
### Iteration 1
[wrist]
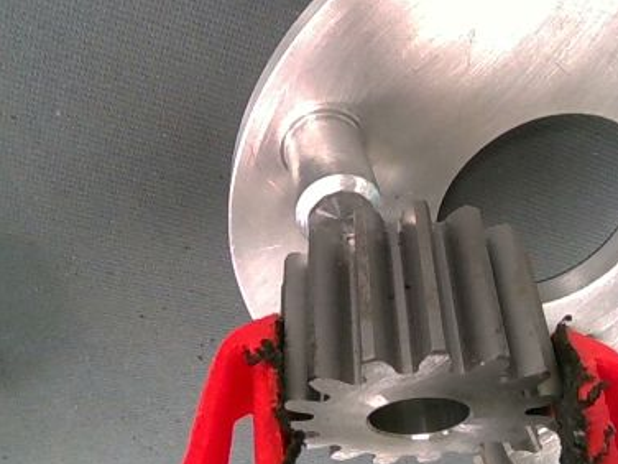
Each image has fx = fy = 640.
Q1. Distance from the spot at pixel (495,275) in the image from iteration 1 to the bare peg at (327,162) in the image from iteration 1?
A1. 3.4 centimeters


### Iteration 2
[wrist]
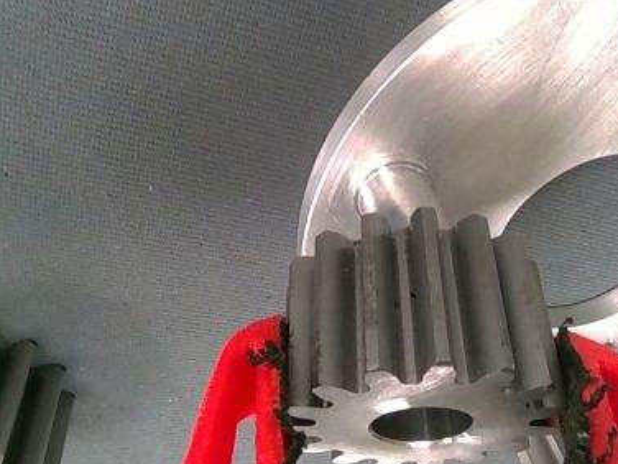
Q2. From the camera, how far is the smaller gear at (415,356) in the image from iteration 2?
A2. 8.3 centimeters

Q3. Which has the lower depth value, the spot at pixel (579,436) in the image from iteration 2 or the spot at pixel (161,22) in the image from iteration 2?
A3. the spot at pixel (579,436) in the image from iteration 2

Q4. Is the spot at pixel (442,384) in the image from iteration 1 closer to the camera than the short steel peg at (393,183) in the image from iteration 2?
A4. yes

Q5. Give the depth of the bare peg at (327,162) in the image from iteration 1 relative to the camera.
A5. 10.7 centimeters

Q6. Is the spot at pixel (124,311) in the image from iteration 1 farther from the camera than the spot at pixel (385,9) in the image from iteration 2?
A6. yes

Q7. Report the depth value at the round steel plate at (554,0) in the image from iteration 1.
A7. 11.0 centimeters

